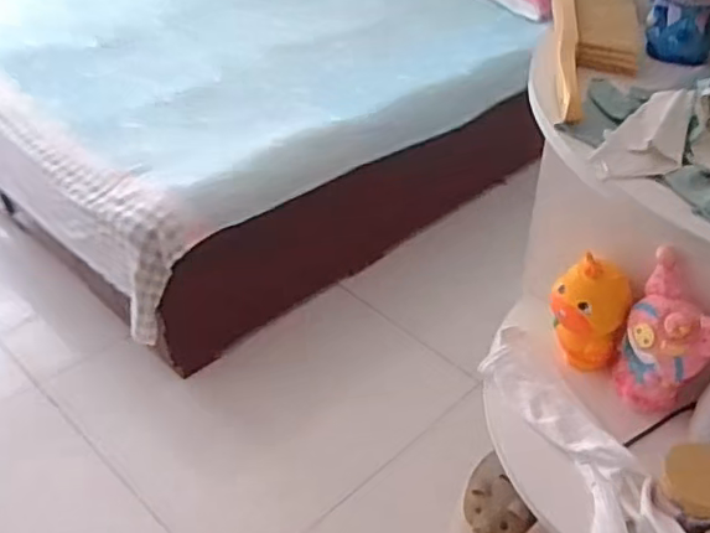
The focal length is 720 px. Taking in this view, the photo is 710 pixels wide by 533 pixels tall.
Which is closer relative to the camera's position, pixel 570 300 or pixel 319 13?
pixel 570 300

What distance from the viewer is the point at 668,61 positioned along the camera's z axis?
0.762 metres

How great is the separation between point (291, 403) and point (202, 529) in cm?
37.8

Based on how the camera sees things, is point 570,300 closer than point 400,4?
Yes

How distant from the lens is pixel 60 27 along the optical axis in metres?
2.267

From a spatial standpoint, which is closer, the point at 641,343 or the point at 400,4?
the point at 641,343

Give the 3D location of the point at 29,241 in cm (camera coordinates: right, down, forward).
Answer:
(-93.3, -6.9, 220.1)

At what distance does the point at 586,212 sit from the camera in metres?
1.103

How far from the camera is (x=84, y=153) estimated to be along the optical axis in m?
1.763

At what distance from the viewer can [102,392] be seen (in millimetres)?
1853

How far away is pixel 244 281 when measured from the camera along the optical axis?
186.2 cm

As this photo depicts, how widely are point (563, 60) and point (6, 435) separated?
4.303ft

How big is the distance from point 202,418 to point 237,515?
279 millimetres

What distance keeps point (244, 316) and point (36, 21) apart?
1149mm

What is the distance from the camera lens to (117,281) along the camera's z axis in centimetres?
171.3

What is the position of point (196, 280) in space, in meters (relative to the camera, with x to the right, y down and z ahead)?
(-0.374, 0.037, 1.778)

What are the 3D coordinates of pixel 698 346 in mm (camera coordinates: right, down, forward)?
(450, 105, 895)

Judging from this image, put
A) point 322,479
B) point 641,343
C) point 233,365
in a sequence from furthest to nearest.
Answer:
point 233,365
point 322,479
point 641,343

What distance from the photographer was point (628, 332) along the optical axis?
0.979 m

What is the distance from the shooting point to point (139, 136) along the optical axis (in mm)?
1794

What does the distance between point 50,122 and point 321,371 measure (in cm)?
90.1

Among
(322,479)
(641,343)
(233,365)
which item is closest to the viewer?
(641,343)

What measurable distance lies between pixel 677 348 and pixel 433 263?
3.392 ft
